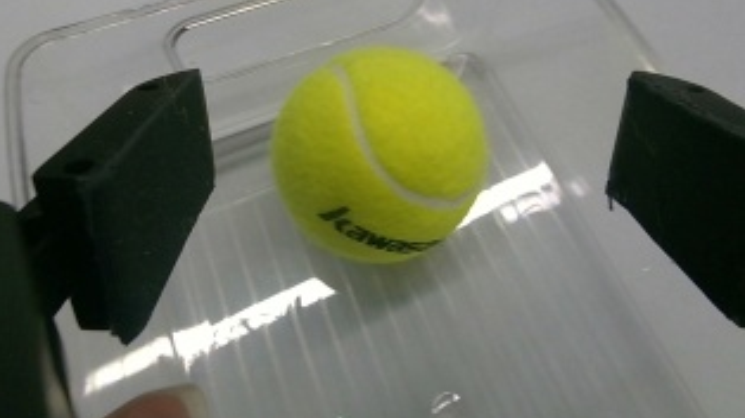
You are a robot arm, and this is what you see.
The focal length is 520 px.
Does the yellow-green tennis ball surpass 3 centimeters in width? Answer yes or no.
Yes
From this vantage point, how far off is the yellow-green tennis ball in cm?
Approx. 14.2 centimeters
